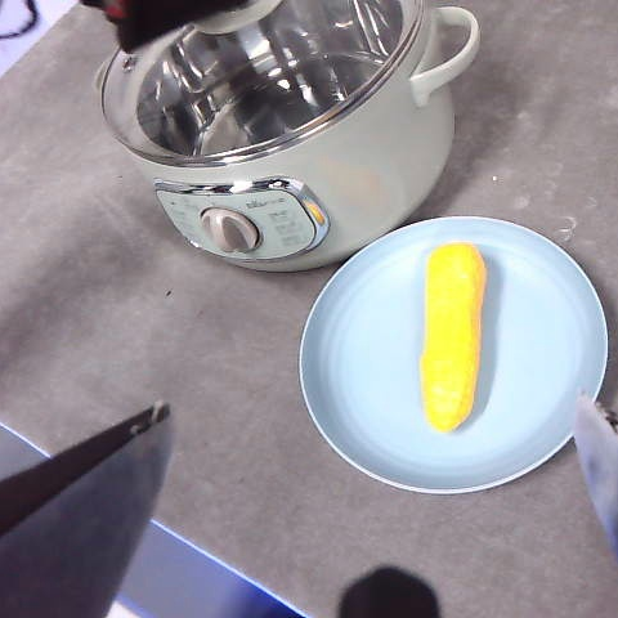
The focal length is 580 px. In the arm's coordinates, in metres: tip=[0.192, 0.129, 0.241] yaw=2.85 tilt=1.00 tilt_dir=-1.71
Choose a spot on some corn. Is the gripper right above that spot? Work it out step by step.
Corn: at (453, 335)
Where the gripper would land: (472, 593)
Offset right in the picture: about 0.004 m
Offset up in the picture: about 0.140 m
Picture right, in the arm's axes = (cos(yaw), sin(yaw)) = (cos(2.85), sin(2.85)) = (-0.958, 0.287)
Picture up, in the arm's axes = (-sin(yaw), cos(yaw)) = (-0.287, -0.958)
Move = offset right * picture right + offset up * picture up = 0.004 * (-0.958, 0.287) + 0.140 * (-0.287, -0.958) = (-0.044, -0.133) m
Goal = tip + move = (0.192, 0.129) + (-0.044, -0.133) = (0.148, -0.004) m
Length of the move = sqrt((-0.044)^2 + (-0.133)^2) = 0.140 m
Lined up (within 0.02 m)? 0.140 >= 0.02, so no
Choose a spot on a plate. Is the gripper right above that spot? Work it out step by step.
Plate: at (537, 335)
Where the gripper would land: (472, 593)
Offset right in the picture: about 0.057 m
Offset up in the picture: about 0.151 m
Picture right, in the arm's axes = (cos(yaw), sin(yaw)) = (cos(2.85), sin(2.85)) = (-0.958, 0.287)
Picture up, in the arm's axes = (-sin(yaw), cos(yaw)) = (-0.287, -0.958)
Move = offset right * picture right + offset up * picture up = 0.057 * (-0.958, 0.287) + 0.151 * (-0.287, -0.958) = (-0.098, -0.128) m
Goal = tip + move = (0.192, 0.129) + (-0.098, -0.128) = (0.094, 0.001) m
Length of the move = sqrt((-0.098)^2 + (-0.128)^2) = 0.161 m
Lined up (within 0.02 m)? 0.161 >= 0.02, so no
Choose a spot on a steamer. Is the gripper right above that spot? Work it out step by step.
Steamer: at (370, 155)
Where the gripper would land: (472, 593)
Offset right in the picture: about -0.037 m
Offset up in the picture: about 0.245 m
Picture right, in the arm's axes = (cos(yaw), sin(yaw)) = (cos(2.85), sin(2.85)) = (-0.958, 0.287)
Picture up, in the arm's axes = (-sin(yaw), cos(yaw)) = (-0.287, -0.958)
Move = offset right * picture right + offset up * picture up = -0.037 * (-0.958, 0.287) + 0.245 * (-0.287, -0.958) = (-0.035, -0.245) m
Goal = tip + move = (0.192, 0.129) + (-0.035, -0.245) = (0.157, -0.116) m
Length of the move = sqrt((-0.035)^2 + (-0.245)^2) = 0.247 m
Lined up (within 0.02 m)? 0.247 >= 0.02, so no
